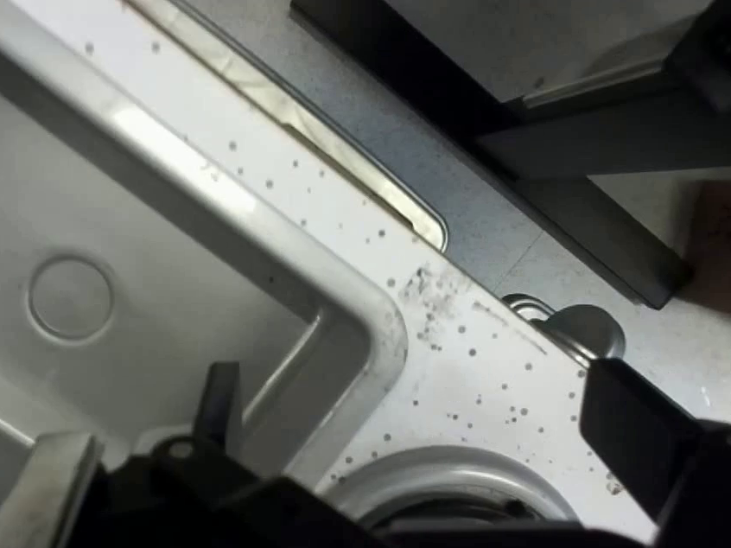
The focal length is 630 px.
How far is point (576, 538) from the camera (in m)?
0.098
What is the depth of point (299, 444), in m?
0.254
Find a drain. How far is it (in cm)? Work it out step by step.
Location: (68, 290)
Endpoints: (28, 298), (112, 298)
Size in pixels = 112 - 28 = 84 px
Actual size: about 4.0 cm
Depth = focal length * actual size / size in pixels = 630 * 4.0 / 84 = 30.0 cm
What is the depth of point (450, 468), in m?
0.247
